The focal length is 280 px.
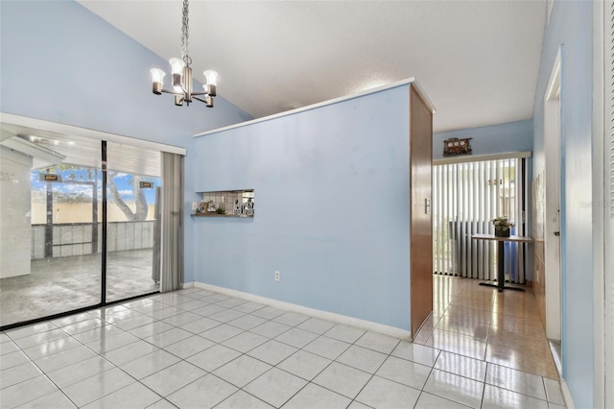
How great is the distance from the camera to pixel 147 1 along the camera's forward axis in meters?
3.40

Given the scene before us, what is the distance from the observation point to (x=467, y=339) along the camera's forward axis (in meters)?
2.75

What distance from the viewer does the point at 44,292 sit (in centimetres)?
341

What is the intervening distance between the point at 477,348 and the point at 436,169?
378 centimetres

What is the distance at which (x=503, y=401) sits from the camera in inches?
72.8

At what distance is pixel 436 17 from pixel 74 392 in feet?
14.9

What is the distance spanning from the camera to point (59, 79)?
10.9ft

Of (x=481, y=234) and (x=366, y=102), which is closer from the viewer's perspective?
(x=366, y=102)

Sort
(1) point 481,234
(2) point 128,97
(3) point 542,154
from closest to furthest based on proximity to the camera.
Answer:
(3) point 542,154
(2) point 128,97
(1) point 481,234

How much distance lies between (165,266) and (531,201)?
604cm

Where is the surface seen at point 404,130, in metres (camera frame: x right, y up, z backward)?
(0.98, 0.75, -2.79)

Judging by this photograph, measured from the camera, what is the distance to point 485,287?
459 centimetres

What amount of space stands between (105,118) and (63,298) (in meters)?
2.37

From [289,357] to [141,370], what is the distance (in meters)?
1.19

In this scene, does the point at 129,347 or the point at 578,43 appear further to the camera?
the point at 129,347

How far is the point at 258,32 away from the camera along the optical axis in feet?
11.9

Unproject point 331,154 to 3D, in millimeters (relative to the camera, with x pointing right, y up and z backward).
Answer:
(287, 592, -3264)

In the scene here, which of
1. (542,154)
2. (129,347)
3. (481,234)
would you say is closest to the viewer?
(129,347)

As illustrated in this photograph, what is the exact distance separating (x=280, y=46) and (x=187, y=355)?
380 cm

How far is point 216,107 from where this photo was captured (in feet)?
16.7

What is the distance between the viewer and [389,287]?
2865mm

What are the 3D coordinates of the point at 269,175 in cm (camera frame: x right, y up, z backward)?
(-52, 40, -382)

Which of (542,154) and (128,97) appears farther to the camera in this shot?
(128,97)
